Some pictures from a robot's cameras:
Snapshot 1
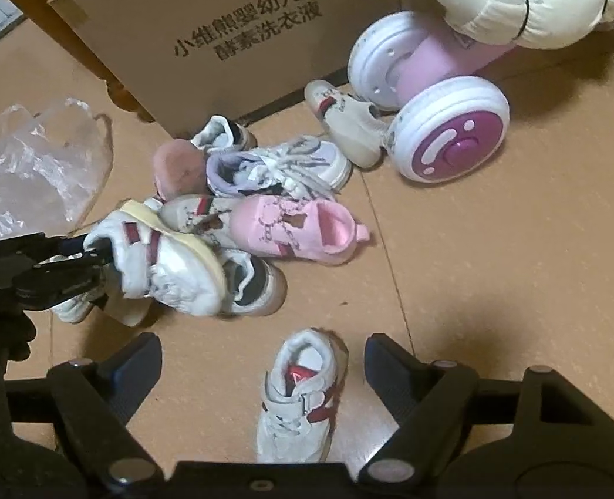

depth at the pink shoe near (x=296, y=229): 43 cm.
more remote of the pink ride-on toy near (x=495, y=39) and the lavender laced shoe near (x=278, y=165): The lavender laced shoe.
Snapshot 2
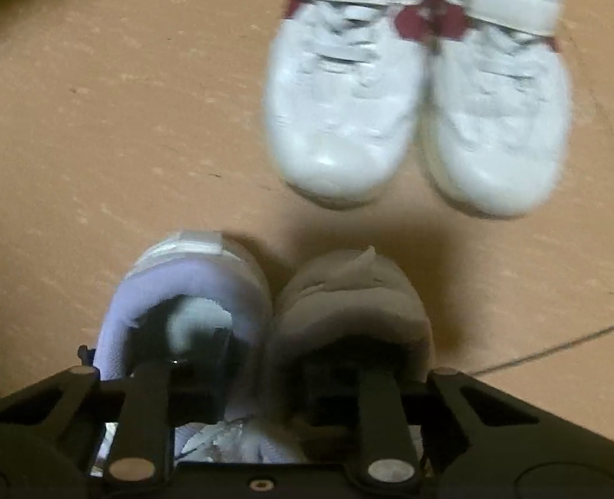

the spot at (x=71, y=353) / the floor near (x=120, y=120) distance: 15 cm.
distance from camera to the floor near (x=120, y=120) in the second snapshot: 24 cm.
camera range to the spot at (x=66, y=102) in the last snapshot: 25 cm.
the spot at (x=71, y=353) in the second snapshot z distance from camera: 23 cm.
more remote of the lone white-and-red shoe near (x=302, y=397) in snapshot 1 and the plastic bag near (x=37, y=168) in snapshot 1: The plastic bag.
